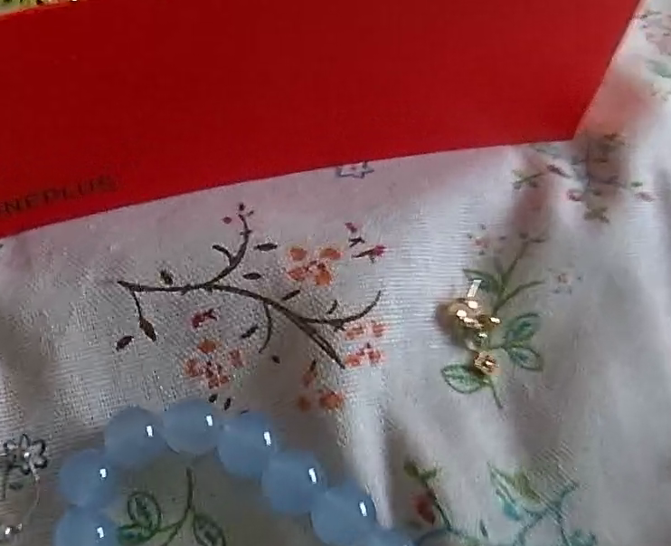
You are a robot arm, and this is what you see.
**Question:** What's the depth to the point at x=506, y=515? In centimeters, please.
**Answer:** I'd estimate 12 centimeters.

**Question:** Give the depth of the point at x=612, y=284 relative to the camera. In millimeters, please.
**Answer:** Close to 153 millimeters.

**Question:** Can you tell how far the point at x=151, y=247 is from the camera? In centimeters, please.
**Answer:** I'd estimate 14 centimeters.

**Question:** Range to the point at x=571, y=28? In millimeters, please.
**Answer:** 149 millimeters, roughly.

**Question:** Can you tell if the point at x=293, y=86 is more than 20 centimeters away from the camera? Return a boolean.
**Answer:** False

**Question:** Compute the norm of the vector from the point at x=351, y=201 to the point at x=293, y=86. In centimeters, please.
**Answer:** I get 3 centimeters.

